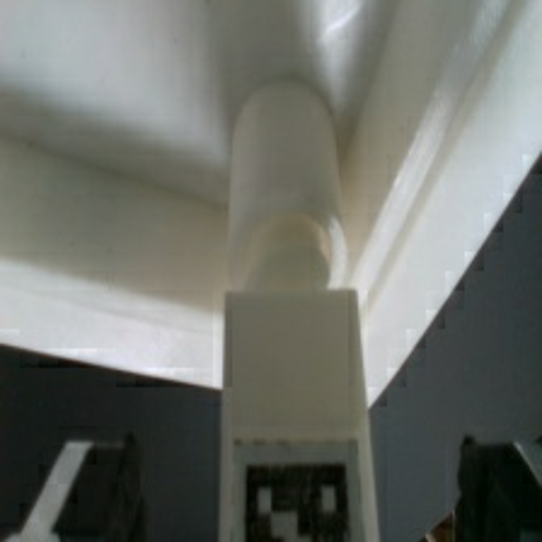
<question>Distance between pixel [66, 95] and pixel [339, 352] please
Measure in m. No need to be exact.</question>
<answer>0.09 metres</answer>
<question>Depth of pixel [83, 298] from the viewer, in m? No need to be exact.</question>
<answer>0.11 metres</answer>
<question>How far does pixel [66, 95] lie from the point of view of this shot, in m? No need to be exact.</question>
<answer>0.11 metres</answer>
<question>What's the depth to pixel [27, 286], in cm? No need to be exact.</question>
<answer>11 centimetres</answer>
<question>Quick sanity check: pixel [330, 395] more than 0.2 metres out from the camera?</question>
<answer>nope</answer>
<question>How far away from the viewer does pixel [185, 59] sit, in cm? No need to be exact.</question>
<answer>11 centimetres</answer>
